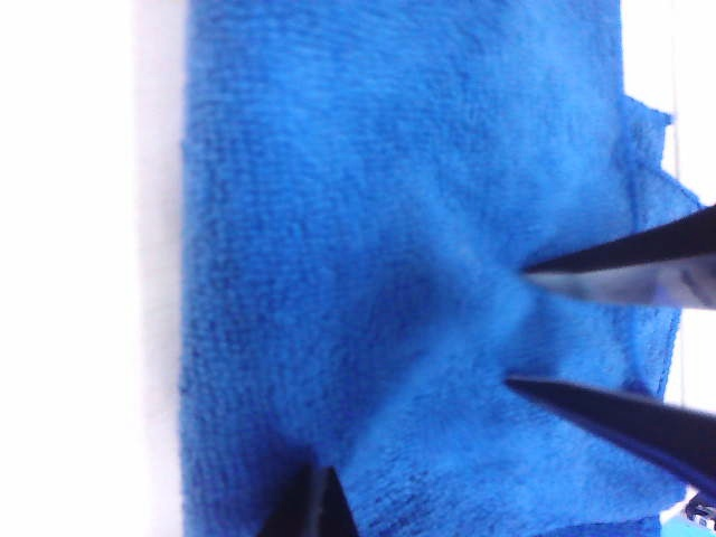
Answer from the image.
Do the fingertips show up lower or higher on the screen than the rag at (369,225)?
lower
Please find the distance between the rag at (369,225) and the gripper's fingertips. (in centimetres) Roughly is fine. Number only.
5
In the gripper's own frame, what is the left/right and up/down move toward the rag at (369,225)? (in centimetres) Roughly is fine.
right 1; up 4
